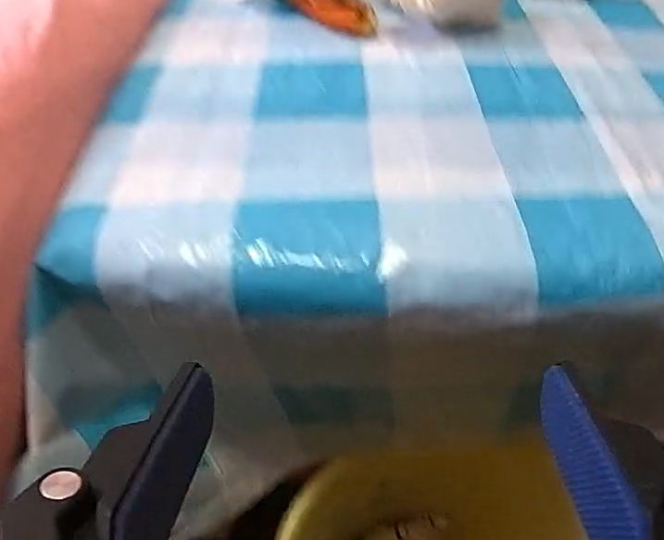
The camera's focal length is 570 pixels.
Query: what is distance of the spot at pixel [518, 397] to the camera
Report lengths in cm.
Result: The depth of the spot at pixel [518, 397] is 25.9 cm.
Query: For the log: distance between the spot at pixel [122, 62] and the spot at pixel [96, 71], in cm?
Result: A straight line from the spot at pixel [122, 62] to the spot at pixel [96, 71] would be 2.4 cm long.
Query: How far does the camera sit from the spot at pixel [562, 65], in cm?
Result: The range from the camera to the spot at pixel [562, 65] is 29.9 cm.
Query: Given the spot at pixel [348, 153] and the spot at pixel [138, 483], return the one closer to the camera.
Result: Of the spot at pixel [348, 153] and the spot at pixel [138, 483], the shallower in depth is the spot at pixel [138, 483].
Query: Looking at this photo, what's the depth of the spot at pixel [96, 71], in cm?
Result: Judging by eye, the spot at pixel [96, 71] is 28.2 cm from the camera.
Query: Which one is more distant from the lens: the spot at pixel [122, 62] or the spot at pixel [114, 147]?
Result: Seen from the camera, of the spot at pixel [122, 62] and the spot at pixel [114, 147] the further one is the spot at pixel [122, 62].
